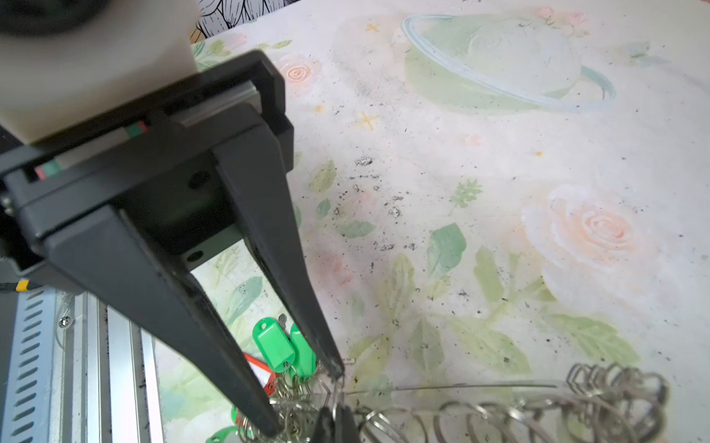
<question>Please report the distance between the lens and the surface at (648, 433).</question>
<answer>7.3 in</answer>
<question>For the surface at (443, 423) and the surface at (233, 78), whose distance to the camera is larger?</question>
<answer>the surface at (443, 423)</answer>
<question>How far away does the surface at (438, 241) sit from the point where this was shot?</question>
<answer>10.6 in</answer>
